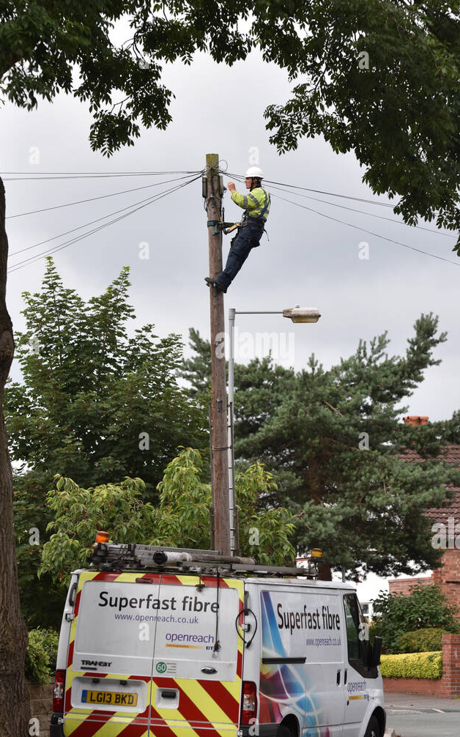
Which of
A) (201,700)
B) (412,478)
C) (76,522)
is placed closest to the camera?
(201,700)

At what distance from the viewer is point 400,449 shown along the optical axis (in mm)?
40419

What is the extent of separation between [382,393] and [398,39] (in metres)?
28.0

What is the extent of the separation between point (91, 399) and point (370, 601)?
18629mm

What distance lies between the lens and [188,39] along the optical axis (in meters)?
15.7

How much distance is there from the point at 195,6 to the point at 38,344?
1374cm

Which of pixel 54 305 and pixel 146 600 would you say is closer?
pixel 146 600

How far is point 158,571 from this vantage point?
42.2 ft

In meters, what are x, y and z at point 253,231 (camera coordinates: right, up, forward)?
(0.30, 1.71, 16.48)

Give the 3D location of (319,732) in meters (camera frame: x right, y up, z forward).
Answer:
(0.96, -3.89, 14.03)

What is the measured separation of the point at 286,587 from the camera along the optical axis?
44.5 ft

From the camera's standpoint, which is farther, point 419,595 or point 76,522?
point 419,595

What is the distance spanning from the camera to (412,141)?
13.6 meters

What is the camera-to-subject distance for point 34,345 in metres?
27.8

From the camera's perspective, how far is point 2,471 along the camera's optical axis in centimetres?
1249

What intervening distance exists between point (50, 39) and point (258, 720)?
6.44 meters

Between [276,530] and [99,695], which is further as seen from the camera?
[276,530]

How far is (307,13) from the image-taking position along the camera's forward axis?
43.8 feet

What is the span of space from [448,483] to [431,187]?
2730 centimetres

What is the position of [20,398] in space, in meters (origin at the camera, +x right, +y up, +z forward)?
(-4.33, -0.63, 27.33)

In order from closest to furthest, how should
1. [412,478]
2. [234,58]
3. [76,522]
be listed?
[234,58] → [76,522] → [412,478]

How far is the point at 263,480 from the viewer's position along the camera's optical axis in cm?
2070

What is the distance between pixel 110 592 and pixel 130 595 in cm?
22
